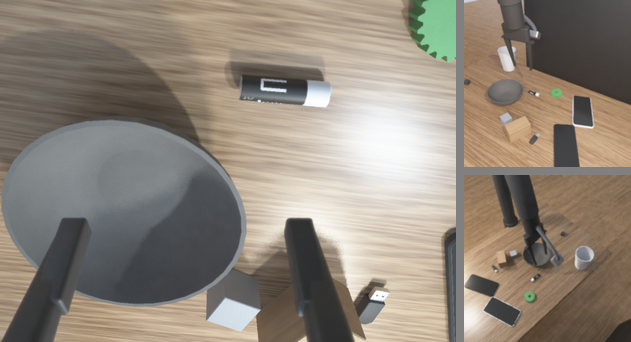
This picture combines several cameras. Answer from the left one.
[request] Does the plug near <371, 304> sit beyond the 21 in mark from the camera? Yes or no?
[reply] no
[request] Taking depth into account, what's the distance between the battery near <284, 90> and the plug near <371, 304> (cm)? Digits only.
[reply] 21
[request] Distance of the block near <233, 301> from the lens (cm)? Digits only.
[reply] 28
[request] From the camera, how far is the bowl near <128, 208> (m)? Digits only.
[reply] 0.27
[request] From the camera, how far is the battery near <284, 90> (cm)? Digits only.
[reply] 21
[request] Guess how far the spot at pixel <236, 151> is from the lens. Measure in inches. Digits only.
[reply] 10
